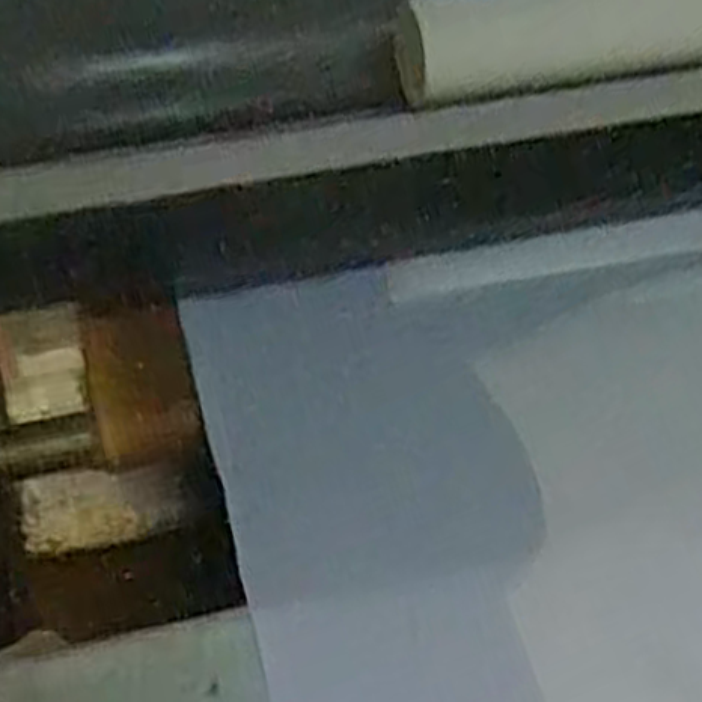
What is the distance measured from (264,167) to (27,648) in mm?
317

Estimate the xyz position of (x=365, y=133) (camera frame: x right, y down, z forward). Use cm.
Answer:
(0.8, -12.3, 65.7)

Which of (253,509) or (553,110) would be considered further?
(253,509)

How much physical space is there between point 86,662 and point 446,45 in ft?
1.36

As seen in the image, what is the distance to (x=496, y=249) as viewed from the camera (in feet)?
2.95

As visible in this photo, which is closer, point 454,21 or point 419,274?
point 454,21

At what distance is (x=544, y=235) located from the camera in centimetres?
90.5

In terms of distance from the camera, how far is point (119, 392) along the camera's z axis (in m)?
0.92

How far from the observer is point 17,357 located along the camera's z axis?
3.418ft

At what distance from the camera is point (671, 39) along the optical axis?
27.56 inches

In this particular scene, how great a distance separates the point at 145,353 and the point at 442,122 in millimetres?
336

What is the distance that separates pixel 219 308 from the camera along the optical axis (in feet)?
2.88

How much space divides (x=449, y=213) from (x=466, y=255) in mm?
46

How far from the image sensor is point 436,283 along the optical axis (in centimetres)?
88.5

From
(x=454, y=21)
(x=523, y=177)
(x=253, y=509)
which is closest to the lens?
(x=454, y=21)

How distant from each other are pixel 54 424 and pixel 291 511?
22.3 centimetres

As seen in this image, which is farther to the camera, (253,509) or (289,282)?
(253,509)

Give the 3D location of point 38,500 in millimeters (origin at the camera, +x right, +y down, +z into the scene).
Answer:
(-269, 129, 973)

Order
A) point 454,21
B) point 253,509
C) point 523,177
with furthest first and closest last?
point 253,509 → point 523,177 → point 454,21

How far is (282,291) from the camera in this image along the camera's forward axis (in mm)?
881

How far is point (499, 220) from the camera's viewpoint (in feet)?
2.90

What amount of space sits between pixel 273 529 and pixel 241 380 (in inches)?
5.52

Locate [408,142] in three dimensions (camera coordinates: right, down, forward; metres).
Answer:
(0.034, -0.122, 0.680)
